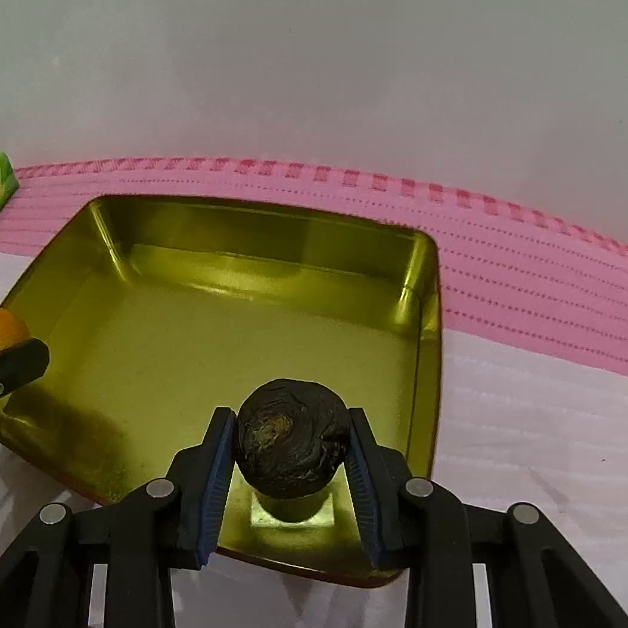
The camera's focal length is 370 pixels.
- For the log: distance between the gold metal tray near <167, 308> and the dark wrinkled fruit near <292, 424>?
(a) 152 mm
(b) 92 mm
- (a) 152 mm
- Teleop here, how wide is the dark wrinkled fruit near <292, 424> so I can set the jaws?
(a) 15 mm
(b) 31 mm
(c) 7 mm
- (b) 31 mm
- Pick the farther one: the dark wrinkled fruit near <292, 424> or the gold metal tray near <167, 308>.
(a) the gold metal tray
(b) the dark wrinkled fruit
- (a) the gold metal tray
